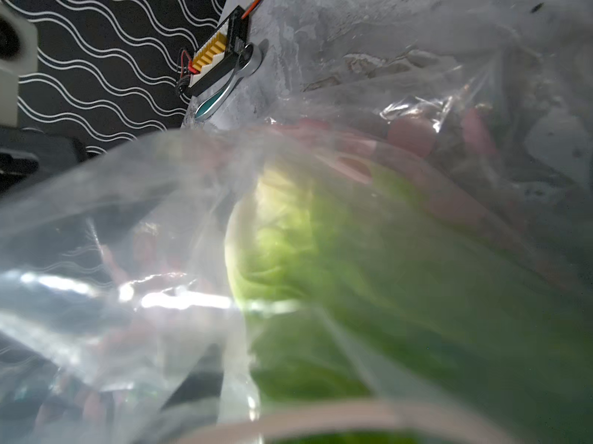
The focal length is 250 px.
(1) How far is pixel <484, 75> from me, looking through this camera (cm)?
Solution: 14.1 centimetres.
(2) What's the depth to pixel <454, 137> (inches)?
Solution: 5.7 inches.
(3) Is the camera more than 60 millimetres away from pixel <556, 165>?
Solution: Yes.
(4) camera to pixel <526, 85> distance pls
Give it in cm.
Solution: 12.8 centimetres.
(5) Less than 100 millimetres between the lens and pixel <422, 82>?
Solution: No.
